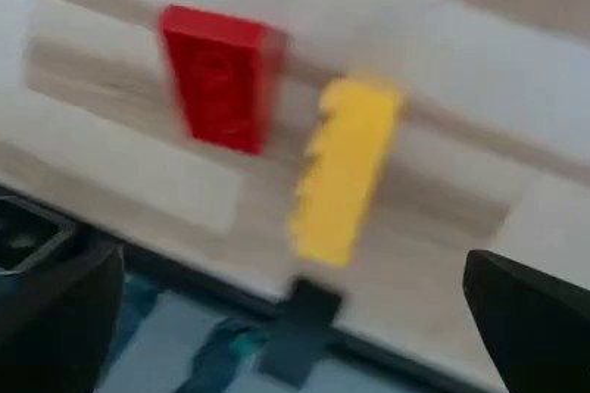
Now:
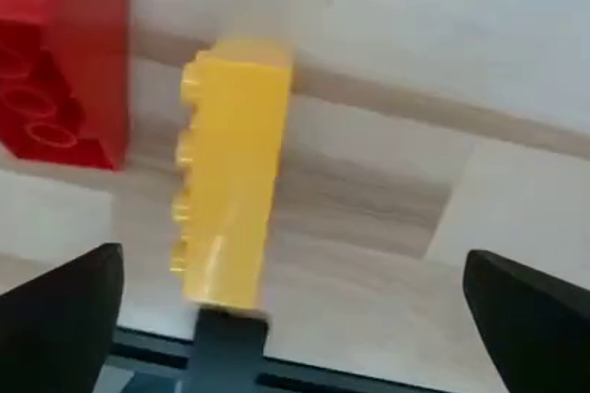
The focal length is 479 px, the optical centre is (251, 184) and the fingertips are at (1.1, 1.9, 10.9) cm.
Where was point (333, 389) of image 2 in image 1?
[383, 365]
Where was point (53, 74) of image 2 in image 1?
[247, 82]
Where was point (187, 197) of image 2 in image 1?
[313, 183]
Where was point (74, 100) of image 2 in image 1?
[250, 101]
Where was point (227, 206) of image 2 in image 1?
[336, 195]
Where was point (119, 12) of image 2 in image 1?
[282, 45]
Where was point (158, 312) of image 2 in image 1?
[262, 272]
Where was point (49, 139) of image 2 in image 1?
[221, 125]
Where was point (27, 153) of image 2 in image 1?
[201, 134]
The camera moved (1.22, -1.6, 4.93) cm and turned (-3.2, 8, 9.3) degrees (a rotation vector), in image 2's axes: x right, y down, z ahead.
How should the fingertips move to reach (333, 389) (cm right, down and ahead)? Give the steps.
In image 1: (383, 365)
Lens distortion: small
Corrected for the turn = (383, 365) rotated by (3.2, -8, -9.3) degrees = (336, 313)
Disparity in y = 313 - 389 = -76 px
Pixels from centre = 313 - 184 = 129 px
Depth = (focal length * move down - pixels from centre * move ahead) / disparity = (479 * (-1.6) - 129 * 4.93) / (-76) = (-766.4 - 635.97) / (-76) = -1402.37 / (-76) = 18.5 cm
Right of the camera = (x - centre x) * depth / focal length = (333 - 251) * 18.5 / 479 = 3.2 cm
Down from the camera = (y - centre y) * depth / focal length = (389 - 184) * 18.5 / 479 = 7.9 cm
Offset = (right, down, depth) - fingertips = (3.2, 7.9, 18.5) - (1.1, 1.9, 10.9) = (2.1, 6.0, 7.6) cm
Between the fingers? no
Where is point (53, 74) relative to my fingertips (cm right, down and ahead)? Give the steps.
In image 1: (247, 82)
Lens distortion: small
Corrected for the turn = (247, 82) rotated by (3.2, -8, -9.3) degrees = (160, 60)
Disparity in x = 160 - 53 = 107 px
Pixels from centre = 160 - 251 = -91 px
Depth = (focal length * move right - pixels from centre * move ahead) / disparity = (479 * 1.22 - (-91) * 4.93) / 107 = (584.38 - (-448.63)) / 107 = 1033.01 / 107 = 9.7 cm
Right of the camera = (x - centre x) * depth / focal length = (53 - 251) * 9.7 / 479 = -4.0 cm
Down from the camera = (y - centre y) * depth / focal length = (74 - 184) * 9.7 / 479 = -2.2 cm
Offset = (right, down, depth) - fingertips = (-4.0, -2.2, 9.7) - (1.1, 1.9, 10.9) = (-5.1, -4.1, -1.2) cm
Between the fingers? no
